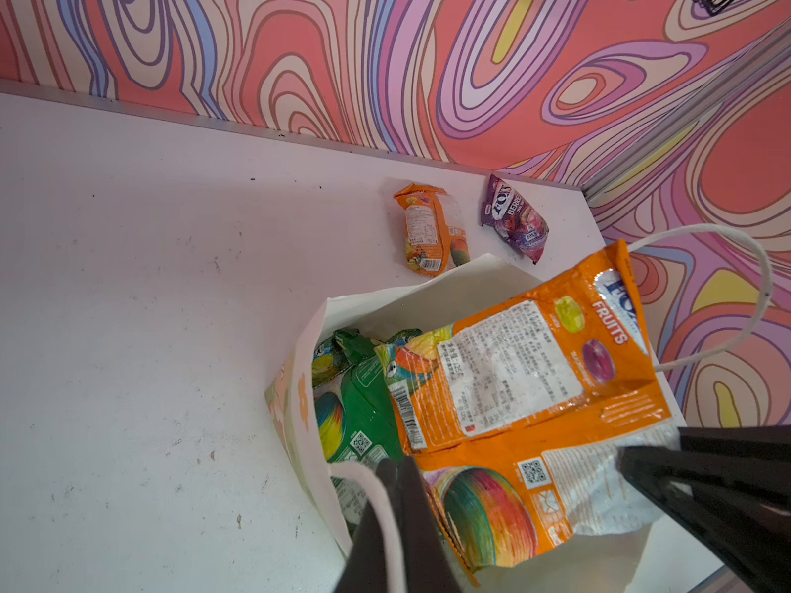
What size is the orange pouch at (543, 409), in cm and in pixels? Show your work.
True size ≈ 12.3 cm
Opposite edges: (405, 451), (655, 377)
Size in the image = √((655 − 405)² + (451 − 377)²) = 261 px
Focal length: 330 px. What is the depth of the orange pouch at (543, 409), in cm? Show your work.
Distance from the camera = focal length × true size ÷ size in the image = 330 × 12.3 ÷ 261 = 15.6 cm
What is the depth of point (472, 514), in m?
0.17
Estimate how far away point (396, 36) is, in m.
0.47
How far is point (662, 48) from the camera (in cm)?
56.1
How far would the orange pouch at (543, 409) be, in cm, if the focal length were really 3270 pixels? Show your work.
Distance from the camera = focal length × true size ÷ size in the image = 3270 × 12.3 ÷ 261 = 154.1 cm
